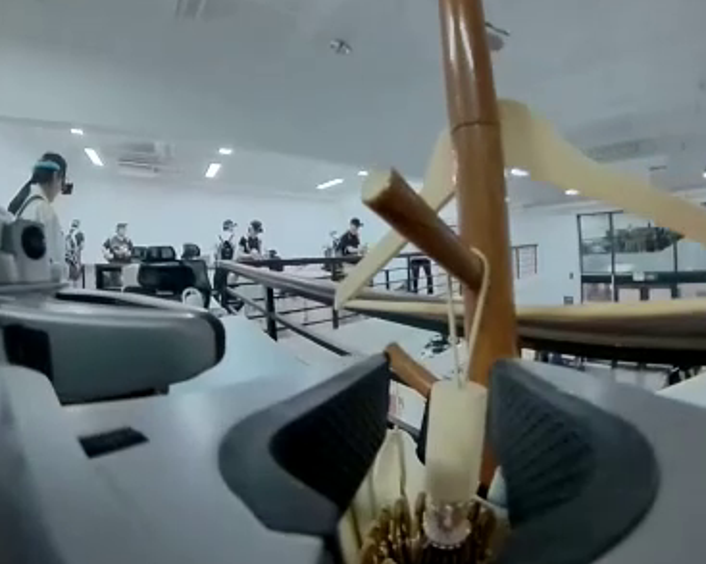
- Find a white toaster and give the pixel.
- Not in frame.
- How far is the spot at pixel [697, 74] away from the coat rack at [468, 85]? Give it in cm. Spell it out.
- Four hundred eighty-seven centimetres.
